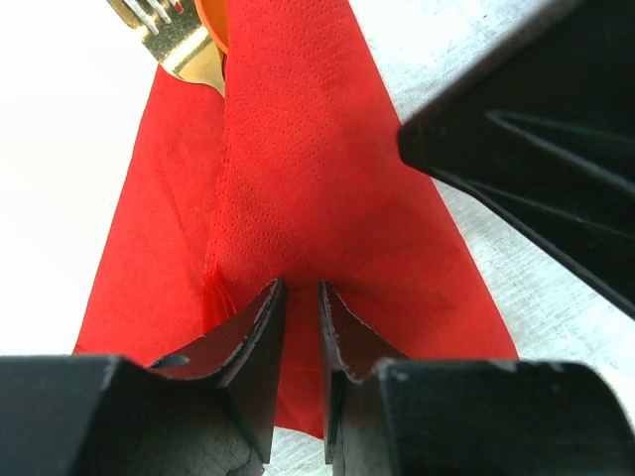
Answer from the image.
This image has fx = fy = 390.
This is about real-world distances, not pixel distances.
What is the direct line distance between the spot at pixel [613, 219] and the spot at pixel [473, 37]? It comes to 0.096 metres.
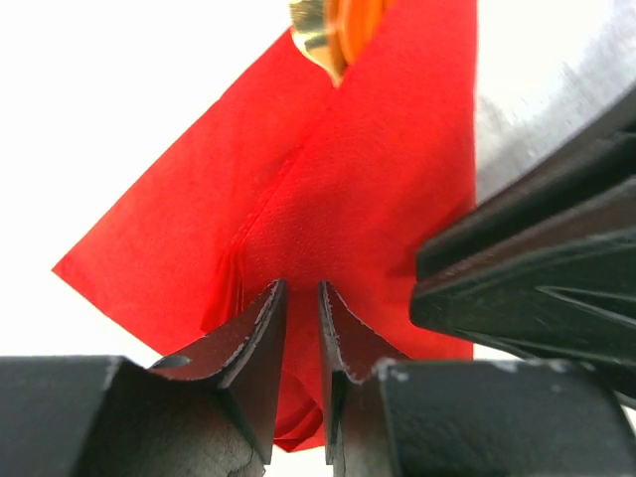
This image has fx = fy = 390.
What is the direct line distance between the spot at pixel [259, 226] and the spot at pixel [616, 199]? It comes to 0.102 metres.
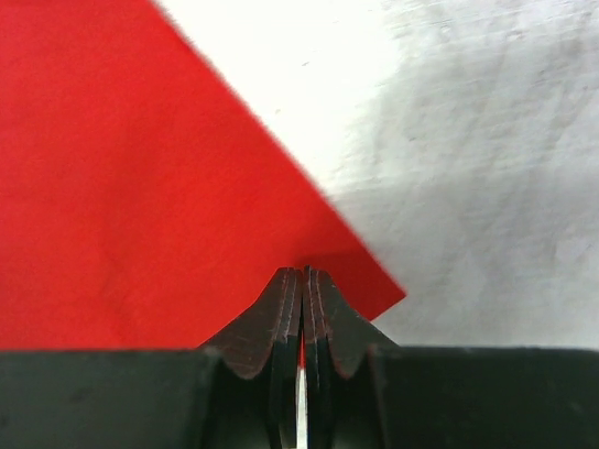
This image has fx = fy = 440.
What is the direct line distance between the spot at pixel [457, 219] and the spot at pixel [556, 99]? It comes to 0.046 metres.
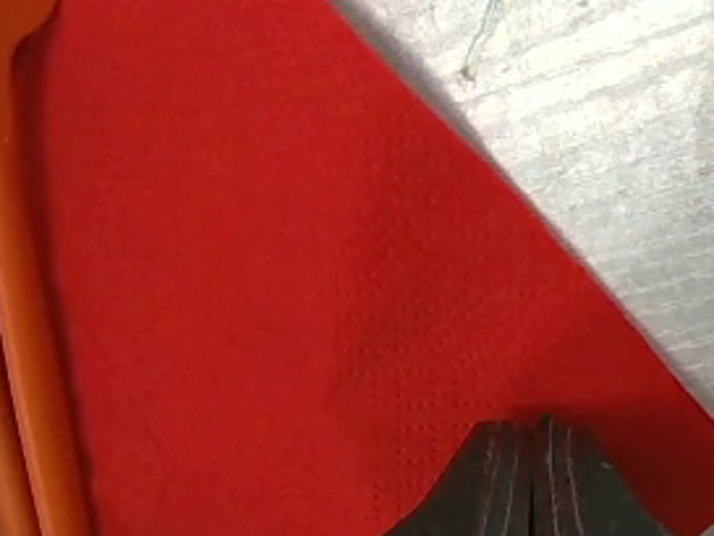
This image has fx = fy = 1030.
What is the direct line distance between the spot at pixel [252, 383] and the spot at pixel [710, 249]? It comes to 0.078 metres.
